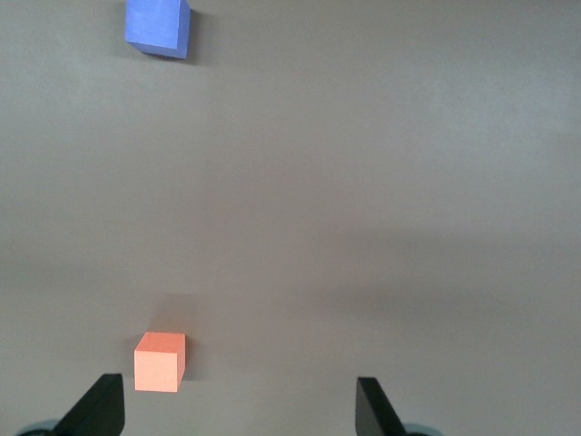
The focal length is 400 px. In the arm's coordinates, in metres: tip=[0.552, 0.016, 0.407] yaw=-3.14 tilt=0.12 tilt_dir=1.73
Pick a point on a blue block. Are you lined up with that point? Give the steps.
Blue block: pixel (157, 15)
Spot straight below the gripper: (253, 216)
Error right in the image ≈ -0.103 m
Error up in the image ≈ 0.240 m
Image right, in the arm's axes = (cos(yaw), sin(yaw)) = (cos(-3.14), sin(-3.14)) = (-1.000, -0.002)
Image up, in the arm's axes = (-sin(yaw), cos(yaw)) = (0.002, -1.000)
Move = error right × image right + error up × image up = -0.103 × (-1.000, -0.002) + 0.240 × (0.002, -1.000) = (0.103, -0.240) m
Target = tip + move = (0.552, 0.016) + (0.103, -0.240) = (0.655, -0.224) m
Distance to move = √(0.103² + (-0.240)²) = 0.261 m
Lined up (within 0.02 m)? 0.261 ≥ 0.02, so no
